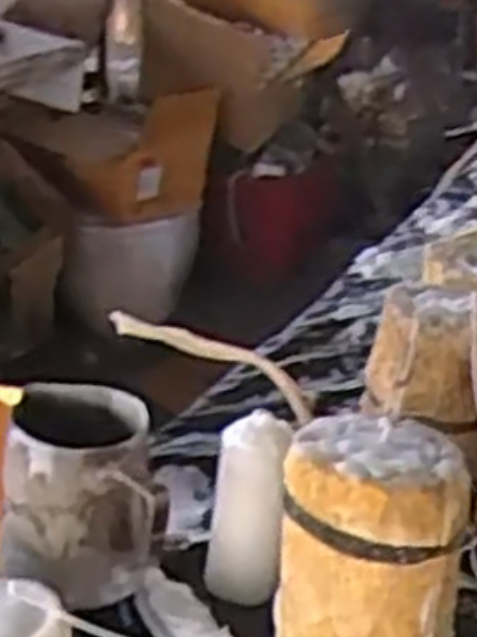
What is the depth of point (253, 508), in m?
0.73
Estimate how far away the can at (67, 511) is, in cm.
74.0
